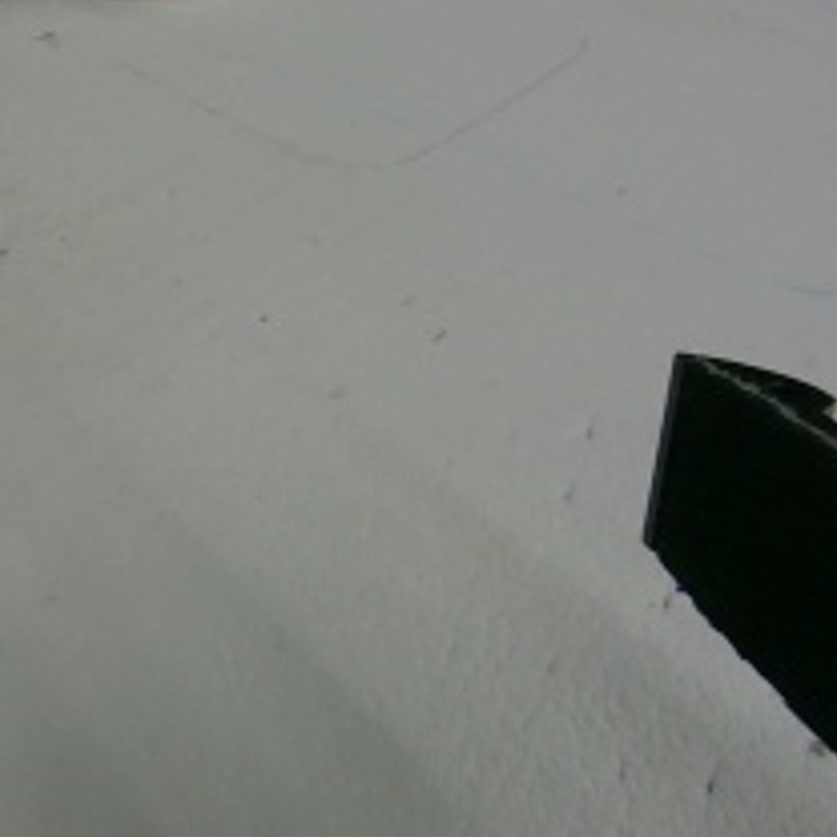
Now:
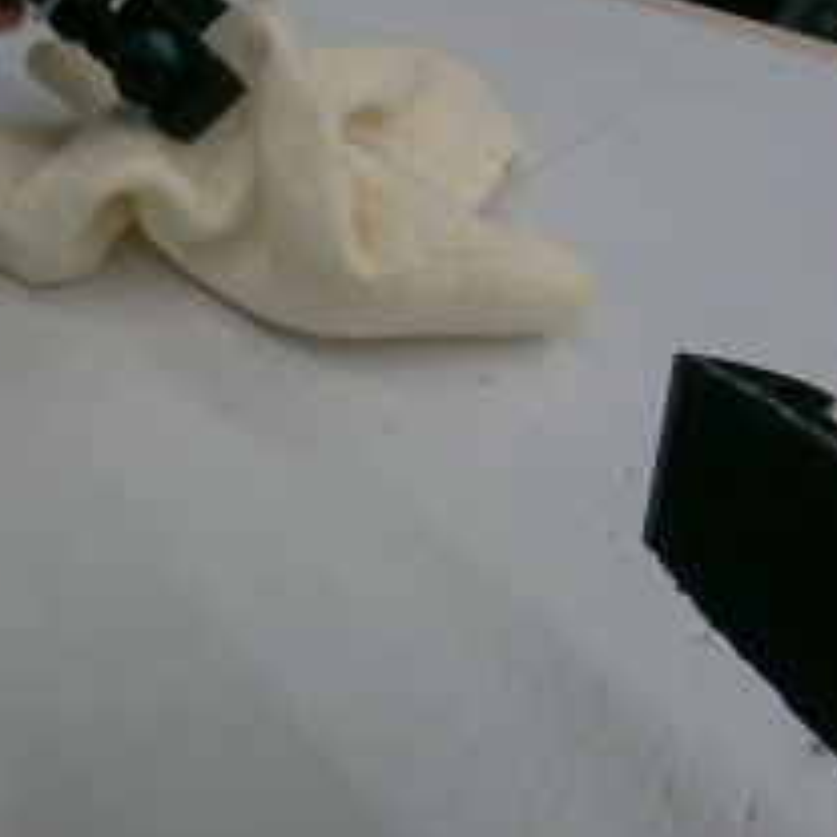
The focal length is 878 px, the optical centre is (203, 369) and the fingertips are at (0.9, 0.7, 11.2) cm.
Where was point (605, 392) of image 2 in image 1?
[563, 344]
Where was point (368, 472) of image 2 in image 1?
[313, 442]
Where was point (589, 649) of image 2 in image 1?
[542, 622]
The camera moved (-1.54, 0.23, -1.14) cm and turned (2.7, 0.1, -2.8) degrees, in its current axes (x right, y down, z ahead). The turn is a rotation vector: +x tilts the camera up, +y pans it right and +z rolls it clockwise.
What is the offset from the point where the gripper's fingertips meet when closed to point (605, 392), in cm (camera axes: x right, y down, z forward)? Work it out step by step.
Same point in image 1: (563, 344)
Lens distortion: small
Without the rotation = (563, 344) rotated by (-2.7, -0.1, 2.8) degrees = (561, 403)
Disparity in x = 561 - 605 = -44 px
Pixels from centre = 561 - 203 = 358 px
Depth = (focal length * move right - pixels from centre * move ahead) / disparity = (878 * (-1.54) - 358 * (-1.14)) / (-44) = (-1352.12 - (-408.12)) / (-44) = -944 / (-44) = 21.5 cm
Right of the camera = (x - centre x) * depth / focal length = (605 - 203) * 21.5 / 878 = 9.8 cm
Down from the camera = (y - centre y) * depth / focal length = (392 - 369) * 21.5 / 878 = 0.6 cm
Offset = (right, down, depth) - fingertips = (9.8, 0.6, 21.5) - (0.9, 0.7, 11.2) = (8.9, -0.1, 10.3) cm
Is that point where the fingertips would close? no
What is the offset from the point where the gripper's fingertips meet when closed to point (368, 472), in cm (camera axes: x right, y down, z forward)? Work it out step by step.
Same point in image 1: (313, 442)
Lens distortion: small
Without the rotation = (313, 442) rotated by (-2.7, -0.1, 2.8) degrees = (307, 489)
Disparity in x = 307 - 368 = -61 px
Pixels from centre = 307 - 203 = 104 px
Depth = (focal length * move right - pixels from centre * move ahead) / disparity = (878 * (-1.54) - 104 * (-1.14)) / (-61) = (-1352.12 - (-118.56)) / (-61) = -1233.56 / (-61) = 20.2 cm
Right of the camera = (x - centre x) * depth / focal length = (368 - 203) * 20.2 / 878 = 3.8 cm
Down from the camera = (y - centre y) * depth / focal length = (472 - 369) * 20.2 / 878 = 2.4 cm
Offset = (right, down, depth) - fingertips = (3.8, 2.4, 20.2) - (0.9, 0.7, 11.2) = (2.9, 1.7, 9.0) cm
Is that point where the fingertips would close? no
